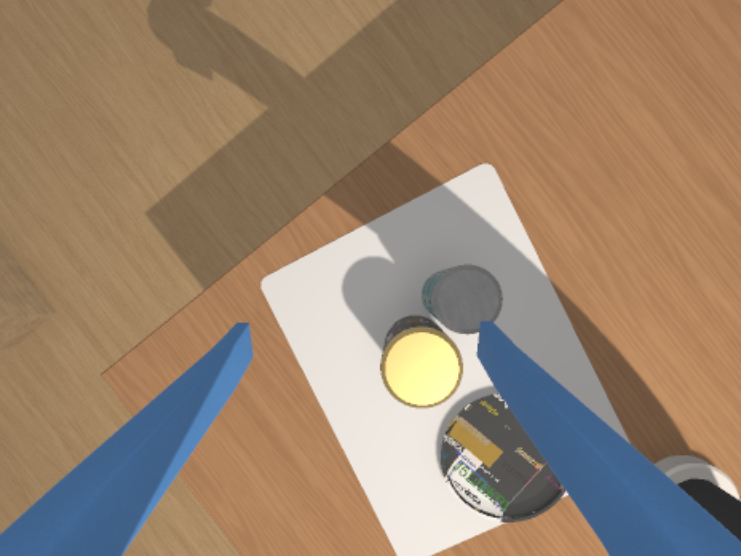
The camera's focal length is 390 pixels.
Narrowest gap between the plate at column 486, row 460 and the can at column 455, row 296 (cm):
8.9
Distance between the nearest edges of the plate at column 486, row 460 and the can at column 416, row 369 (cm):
5.1
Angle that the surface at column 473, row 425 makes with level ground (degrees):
2
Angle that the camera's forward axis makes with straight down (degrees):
4
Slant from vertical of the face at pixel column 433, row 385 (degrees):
90
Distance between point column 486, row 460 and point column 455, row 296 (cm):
23.3
